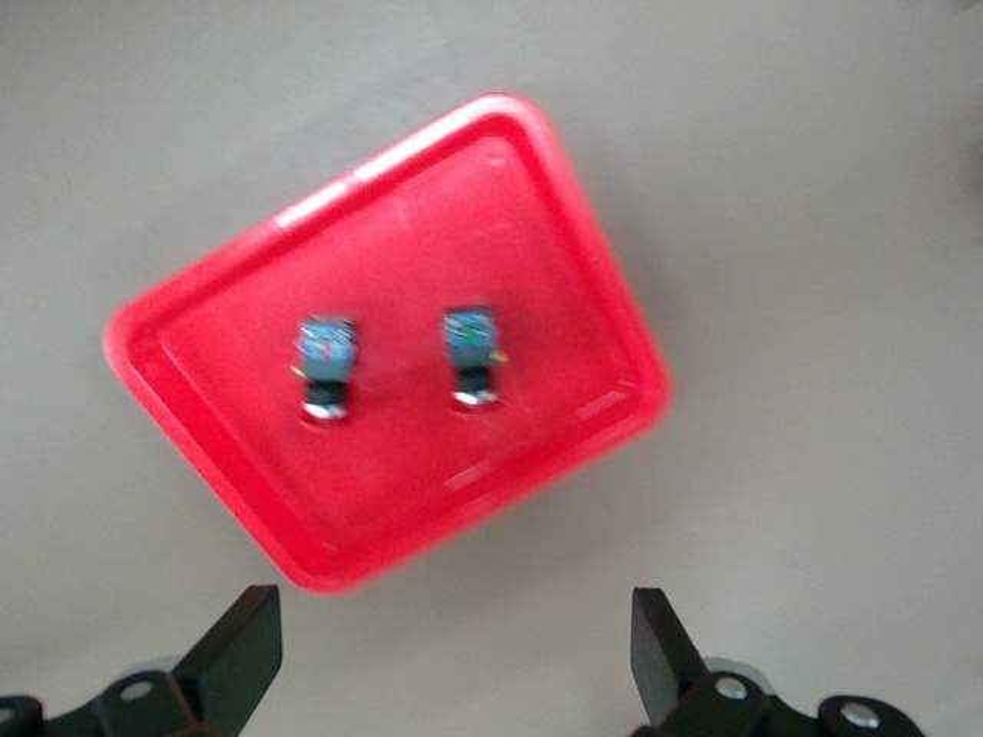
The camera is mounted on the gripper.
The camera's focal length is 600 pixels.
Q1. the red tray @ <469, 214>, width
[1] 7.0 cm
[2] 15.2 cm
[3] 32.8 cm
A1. 3

